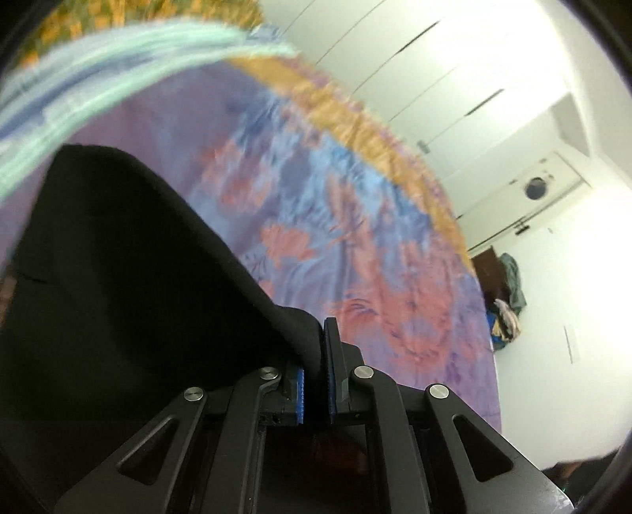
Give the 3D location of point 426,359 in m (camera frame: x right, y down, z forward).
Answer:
(0.217, 0.186, 0.402)

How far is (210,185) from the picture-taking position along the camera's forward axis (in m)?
0.270

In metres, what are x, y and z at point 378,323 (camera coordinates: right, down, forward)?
(0.102, 0.095, 0.360)

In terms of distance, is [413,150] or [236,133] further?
[413,150]

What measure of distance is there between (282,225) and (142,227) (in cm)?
21.4

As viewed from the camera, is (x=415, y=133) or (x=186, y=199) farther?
(x=415, y=133)

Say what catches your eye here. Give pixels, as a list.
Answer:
- black pants (119, 277)

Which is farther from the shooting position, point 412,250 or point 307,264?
point 412,250

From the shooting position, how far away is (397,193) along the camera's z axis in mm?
683

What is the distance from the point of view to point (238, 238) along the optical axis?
270 millimetres

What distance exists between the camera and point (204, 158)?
0.280 m

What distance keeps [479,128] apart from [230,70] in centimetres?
218.2

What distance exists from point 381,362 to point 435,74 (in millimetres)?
2133

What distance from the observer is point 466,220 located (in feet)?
8.844

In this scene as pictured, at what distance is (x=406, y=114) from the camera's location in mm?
1686

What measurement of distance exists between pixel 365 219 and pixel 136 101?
1.527ft

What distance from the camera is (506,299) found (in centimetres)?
158.3

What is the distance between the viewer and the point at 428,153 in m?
1.919
